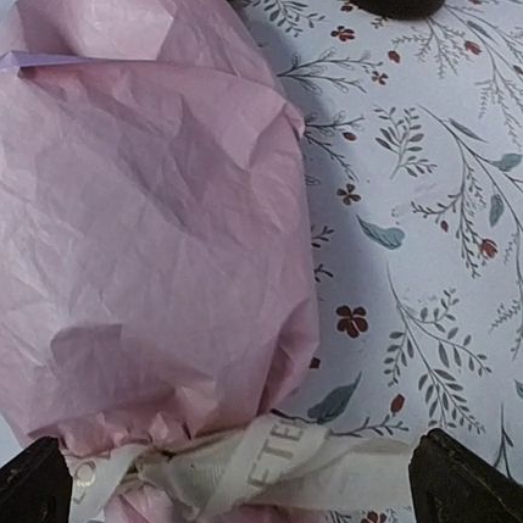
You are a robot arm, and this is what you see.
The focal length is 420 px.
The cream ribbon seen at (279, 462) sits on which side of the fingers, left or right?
right

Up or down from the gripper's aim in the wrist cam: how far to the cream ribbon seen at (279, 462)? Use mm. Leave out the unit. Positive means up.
-11

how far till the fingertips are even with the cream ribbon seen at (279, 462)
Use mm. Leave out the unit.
8

